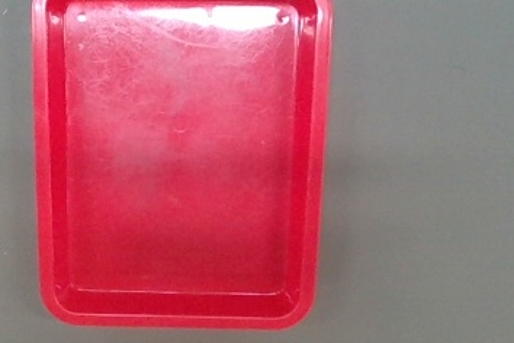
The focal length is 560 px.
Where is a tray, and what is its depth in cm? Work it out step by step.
Position in the image: (180, 82)
Edge pixels: (37, 145), (323, 150)
Size in pixels = √((323 − 37)² + (150 − 145)²) = 286 px
True size ≈ 26.0 cm
Distance = focal length × true size / size in pixels = 560 × 26.0 / 286 = 50.9 cm
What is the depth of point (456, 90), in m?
0.52
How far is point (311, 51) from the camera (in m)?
0.50
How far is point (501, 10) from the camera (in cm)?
50.9
